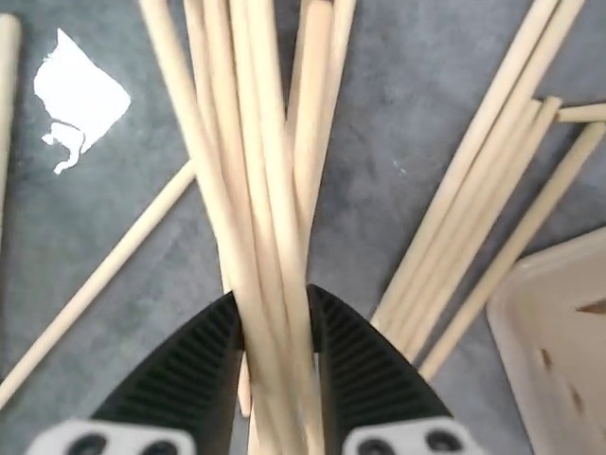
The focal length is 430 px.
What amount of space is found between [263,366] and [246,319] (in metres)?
0.014

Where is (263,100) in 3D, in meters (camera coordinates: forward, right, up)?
(0.111, -0.013, 0.033)

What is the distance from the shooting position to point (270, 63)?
0.109 metres

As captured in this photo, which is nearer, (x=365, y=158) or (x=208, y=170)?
(x=208, y=170)

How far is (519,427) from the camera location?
0.185 m

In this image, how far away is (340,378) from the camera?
0.305 feet

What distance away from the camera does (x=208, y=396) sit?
0.286 feet

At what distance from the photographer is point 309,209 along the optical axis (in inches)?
4.88

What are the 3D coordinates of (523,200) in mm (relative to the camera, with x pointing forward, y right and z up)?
(146, 72, 9)

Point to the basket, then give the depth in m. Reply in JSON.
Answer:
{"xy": [559, 322], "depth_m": 0.128}

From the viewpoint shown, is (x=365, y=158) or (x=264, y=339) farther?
(x=365, y=158)

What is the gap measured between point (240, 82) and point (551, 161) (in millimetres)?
103

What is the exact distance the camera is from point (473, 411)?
0.594ft

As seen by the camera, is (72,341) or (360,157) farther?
(72,341)

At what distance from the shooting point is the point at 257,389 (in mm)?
119

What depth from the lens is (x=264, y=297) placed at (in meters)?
0.119

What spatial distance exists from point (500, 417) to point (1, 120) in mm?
214

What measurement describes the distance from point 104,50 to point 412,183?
0.103 meters
